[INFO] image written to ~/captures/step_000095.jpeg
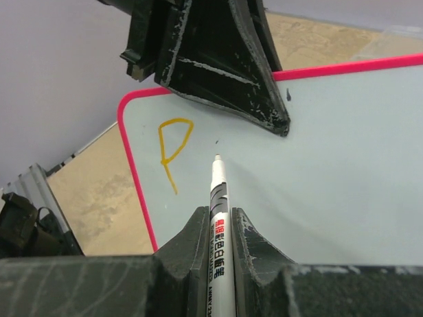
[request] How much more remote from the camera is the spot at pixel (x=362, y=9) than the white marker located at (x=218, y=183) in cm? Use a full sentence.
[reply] Measured from the camera, the spot at pixel (x=362, y=9) sits behind the white marker located at (x=218, y=183) by 46.9 centimetres.
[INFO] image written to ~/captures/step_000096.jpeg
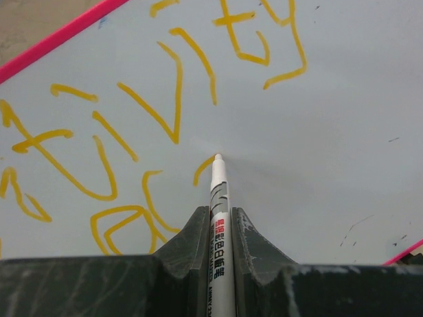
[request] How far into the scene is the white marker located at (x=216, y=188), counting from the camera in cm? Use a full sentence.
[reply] The white marker located at (x=216, y=188) appears at a camera distance of 14.8 centimetres.
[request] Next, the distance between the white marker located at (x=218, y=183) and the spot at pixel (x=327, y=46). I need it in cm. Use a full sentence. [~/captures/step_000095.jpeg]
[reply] The Euclidean distance from the white marker located at (x=218, y=183) to the spot at pixel (x=327, y=46) measures 59.0 centimetres.
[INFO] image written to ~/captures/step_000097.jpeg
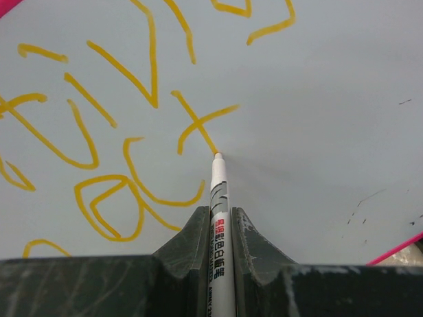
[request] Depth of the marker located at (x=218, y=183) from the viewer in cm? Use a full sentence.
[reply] From the lens, the marker located at (x=218, y=183) is about 14.9 centimetres away.
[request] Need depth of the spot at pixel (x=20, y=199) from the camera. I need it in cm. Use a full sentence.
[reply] The distance between the lens and the spot at pixel (x=20, y=199) is 17.7 centimetres.
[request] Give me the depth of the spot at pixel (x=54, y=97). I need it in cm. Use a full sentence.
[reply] Looking through the camera, the spot at pixel (x=54, y=97) is about 15.3 centimetres away.
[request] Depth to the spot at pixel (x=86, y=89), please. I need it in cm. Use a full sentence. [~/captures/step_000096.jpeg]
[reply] As far as I can tell, the spot at pixel (x=86, y=89) is 14.9 centimetres from the camera.
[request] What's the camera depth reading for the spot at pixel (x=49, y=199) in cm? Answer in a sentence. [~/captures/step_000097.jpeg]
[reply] The distance from the camera to the spot at pixel (x=49, y=199) comes out to 17.9 centimetres.
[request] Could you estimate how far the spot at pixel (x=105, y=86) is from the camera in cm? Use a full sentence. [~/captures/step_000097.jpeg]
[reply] The range from the camera to the spot at pixel (x=105, y=86) is 15.3 centimetres.
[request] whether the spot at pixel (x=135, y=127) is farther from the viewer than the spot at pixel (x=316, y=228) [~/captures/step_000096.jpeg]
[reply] no
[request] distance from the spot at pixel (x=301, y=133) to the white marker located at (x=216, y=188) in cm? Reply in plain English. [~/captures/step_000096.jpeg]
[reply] Straight-line distance, the spot at pixel (x=301, y=133) to the white marker located at (x=216, y=188): 6.9 centimetres.
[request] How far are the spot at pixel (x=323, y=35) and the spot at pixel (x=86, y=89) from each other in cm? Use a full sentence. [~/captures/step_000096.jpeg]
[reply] From the spot at pixel (x=323, y=35) to the spot at pixel (x=86, y=89) it is 12.6 centimetres.
